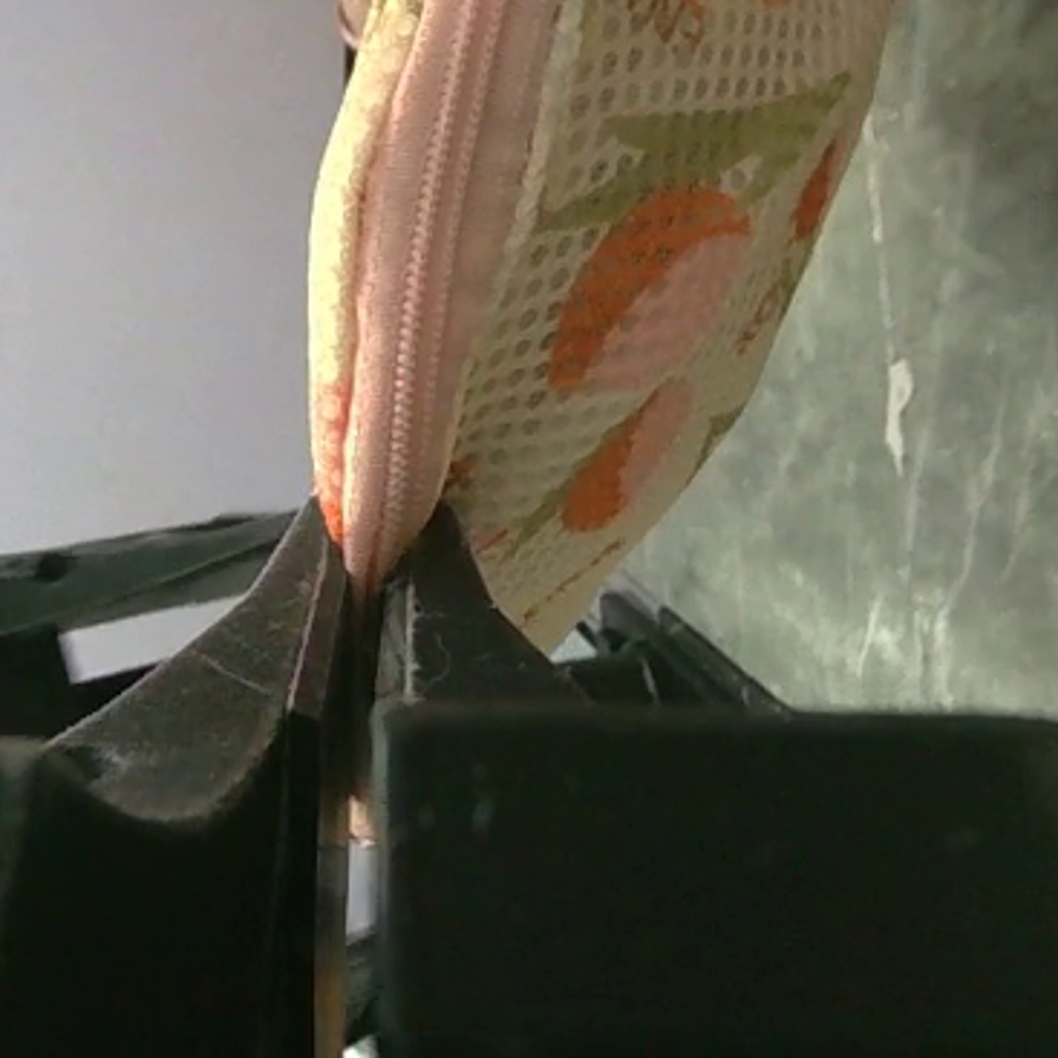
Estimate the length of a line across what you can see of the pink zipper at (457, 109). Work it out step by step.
True size ≈ 1.4 cm
Opposite edges: (396, 92), (532, 131)
Size in the image = √((532 − 396)² + (131 − 92)²) = 141 px
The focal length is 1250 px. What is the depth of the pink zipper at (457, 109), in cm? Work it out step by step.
Depth = focal length × true size ÷ size in the image = 1250 × 1.4 ÷ 141 = 12.4 cm
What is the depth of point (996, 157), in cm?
28.5
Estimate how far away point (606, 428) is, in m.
0.152
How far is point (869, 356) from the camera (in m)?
0.359
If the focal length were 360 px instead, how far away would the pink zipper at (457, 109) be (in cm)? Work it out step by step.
Depth = focal length × true size ÷ size in the image = 360 × 1.4 ÷ 141 = 3.6 cm
